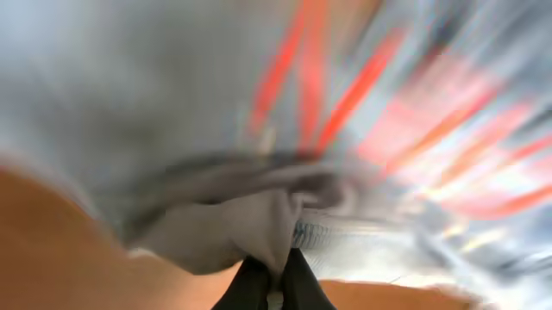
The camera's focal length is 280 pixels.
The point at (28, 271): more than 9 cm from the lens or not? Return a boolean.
True
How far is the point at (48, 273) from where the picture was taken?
The depth is 17.1 cm.
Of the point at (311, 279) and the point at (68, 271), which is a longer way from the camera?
The farther one is the point at (68, 271).
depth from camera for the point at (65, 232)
It's about 16.6 cm away.
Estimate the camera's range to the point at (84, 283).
Around 17.6 cm.
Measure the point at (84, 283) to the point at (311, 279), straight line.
approx 17.8 cm
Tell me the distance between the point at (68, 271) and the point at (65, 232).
Around 2.7 cm, point to point.
